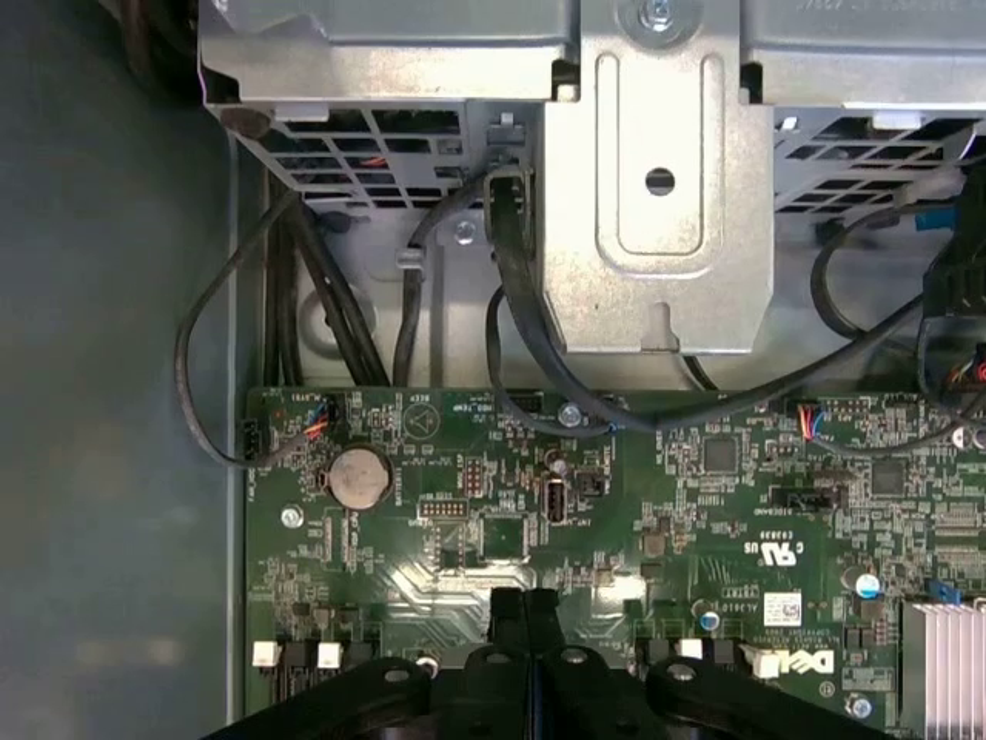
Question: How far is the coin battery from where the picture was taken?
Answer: 0.202 meters

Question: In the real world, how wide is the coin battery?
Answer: 0.022 meters

